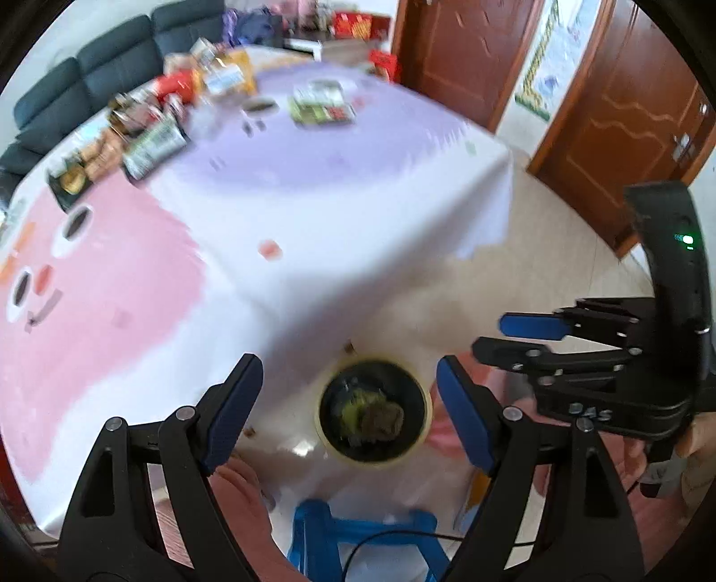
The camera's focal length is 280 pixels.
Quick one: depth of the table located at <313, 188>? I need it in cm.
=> 20.2 centimetres.
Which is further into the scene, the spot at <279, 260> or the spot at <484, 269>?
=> The spot at <484, 269>.
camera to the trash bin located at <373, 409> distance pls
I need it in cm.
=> 68.9 centimetres.
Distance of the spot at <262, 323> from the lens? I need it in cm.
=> 14.9 centimetres.
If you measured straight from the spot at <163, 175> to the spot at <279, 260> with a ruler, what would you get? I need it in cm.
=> 16.3 centimetres.
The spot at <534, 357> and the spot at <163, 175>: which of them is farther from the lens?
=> The spot at <163, 175>.
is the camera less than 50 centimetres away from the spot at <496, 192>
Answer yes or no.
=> Yes.
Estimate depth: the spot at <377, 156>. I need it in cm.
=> 22.9 centimetres.
